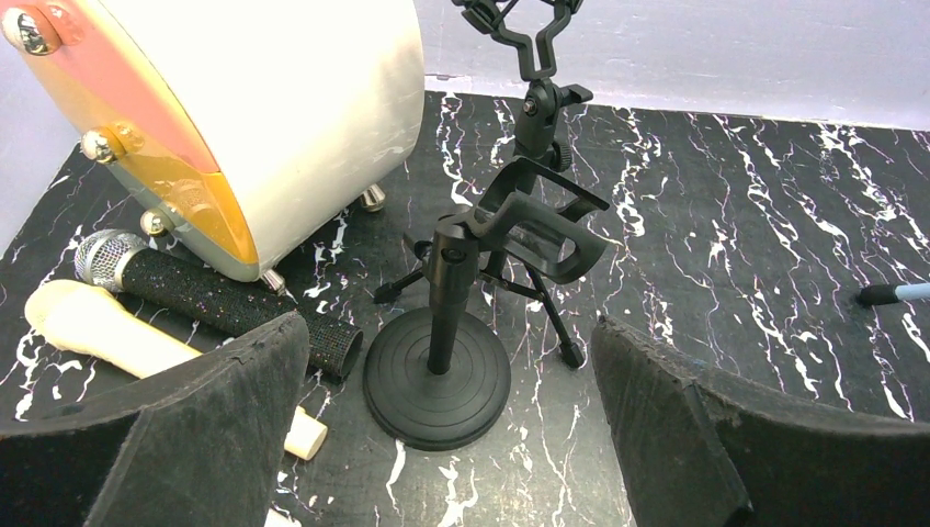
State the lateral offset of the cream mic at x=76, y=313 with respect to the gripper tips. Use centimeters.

Maybe 26.5 cm left.

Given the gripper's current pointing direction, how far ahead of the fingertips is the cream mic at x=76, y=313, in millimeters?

104 mm more.

